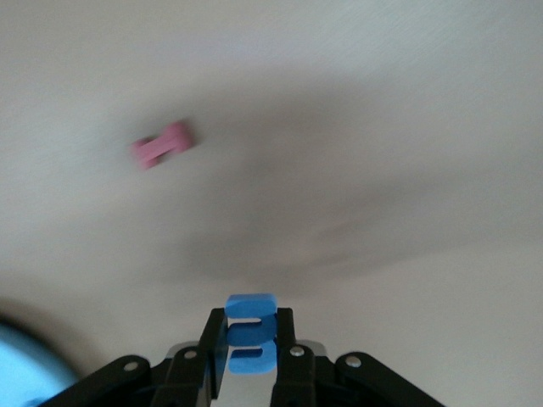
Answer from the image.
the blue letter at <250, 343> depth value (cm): 14.4
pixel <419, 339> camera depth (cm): 21.4
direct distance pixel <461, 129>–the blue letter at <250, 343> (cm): 14.8
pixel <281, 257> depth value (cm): 20.5
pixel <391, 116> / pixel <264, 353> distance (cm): 13.1
